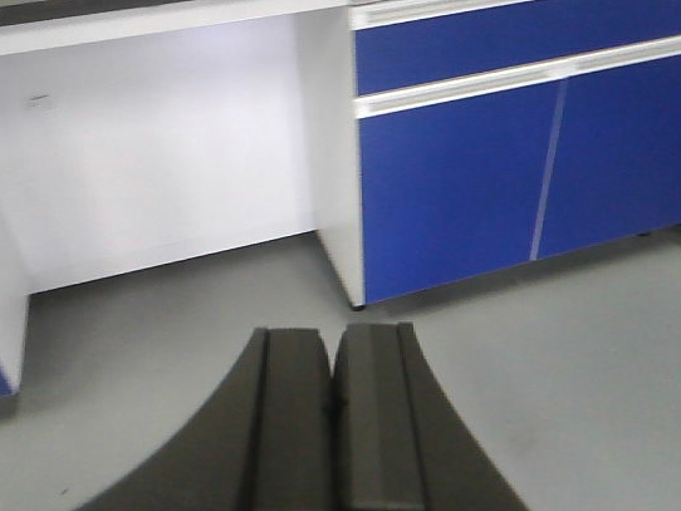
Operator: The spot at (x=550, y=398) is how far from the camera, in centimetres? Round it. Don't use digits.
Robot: One hundred fourteen centimetres.
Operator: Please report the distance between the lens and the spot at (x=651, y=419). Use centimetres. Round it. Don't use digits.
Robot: One hundred nine centimetres.
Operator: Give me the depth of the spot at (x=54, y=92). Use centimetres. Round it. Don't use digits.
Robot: One hundred thirteen centimetres.
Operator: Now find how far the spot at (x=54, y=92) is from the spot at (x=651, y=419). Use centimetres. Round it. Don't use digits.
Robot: One hundred twenty centimetres.
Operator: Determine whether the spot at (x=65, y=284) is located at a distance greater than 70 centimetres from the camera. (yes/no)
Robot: Yes.
